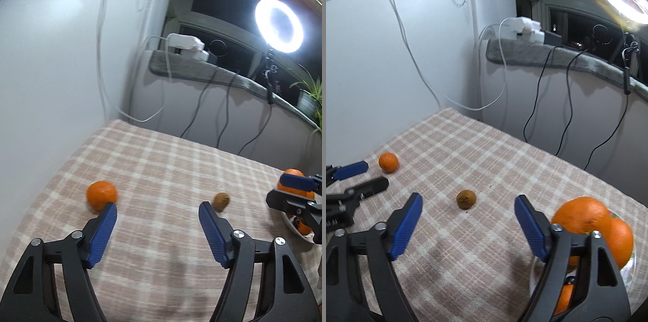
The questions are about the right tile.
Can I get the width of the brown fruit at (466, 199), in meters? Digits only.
0.030
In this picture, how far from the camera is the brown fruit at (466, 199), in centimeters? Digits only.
19.8
